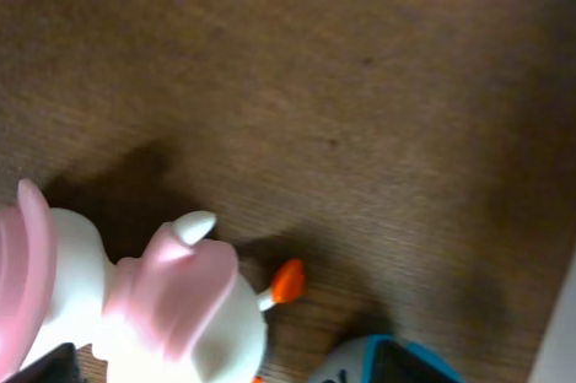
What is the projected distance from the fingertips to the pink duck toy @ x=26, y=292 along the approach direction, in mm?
15 mm.
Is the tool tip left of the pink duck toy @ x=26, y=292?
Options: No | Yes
No
